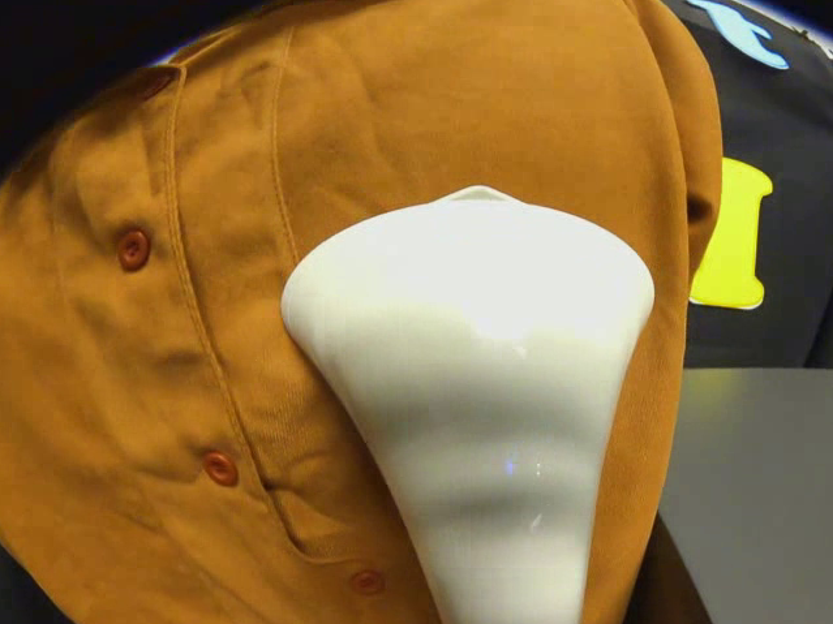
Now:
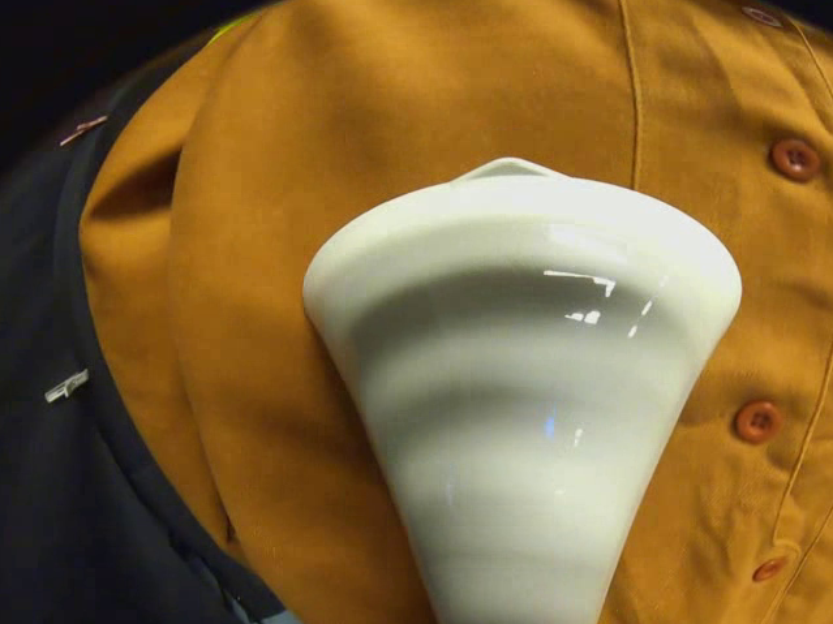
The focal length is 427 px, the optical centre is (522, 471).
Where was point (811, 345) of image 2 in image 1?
[190, 383]
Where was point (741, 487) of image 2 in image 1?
[239, 514]
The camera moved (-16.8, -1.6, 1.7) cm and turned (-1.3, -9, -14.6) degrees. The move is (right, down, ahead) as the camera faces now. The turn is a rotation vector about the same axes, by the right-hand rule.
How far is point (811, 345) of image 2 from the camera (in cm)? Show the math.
Match in image 1: (190, 383)
Lens distortion: too large to triangulate
Depth by eye: about 10.4 cm
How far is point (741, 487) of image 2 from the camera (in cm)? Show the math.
Match in image 1: (239, 514)
Lens distortion: too large to triangulate
Depth by eye: about 14.0 cm
